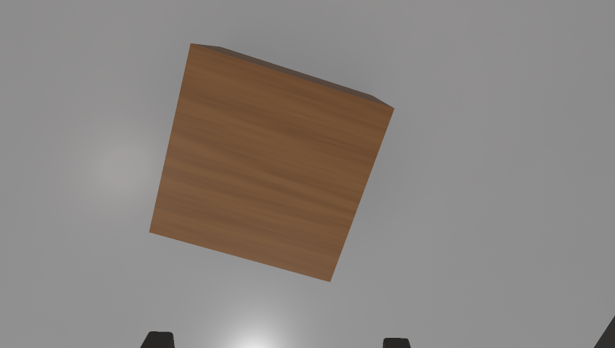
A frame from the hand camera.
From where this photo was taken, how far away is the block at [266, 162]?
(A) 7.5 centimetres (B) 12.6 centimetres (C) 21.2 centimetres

B

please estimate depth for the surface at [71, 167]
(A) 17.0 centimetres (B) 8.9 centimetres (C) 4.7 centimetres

A

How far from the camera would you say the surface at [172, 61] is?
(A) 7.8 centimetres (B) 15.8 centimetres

B

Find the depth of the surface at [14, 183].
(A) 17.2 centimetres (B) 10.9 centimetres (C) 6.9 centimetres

A

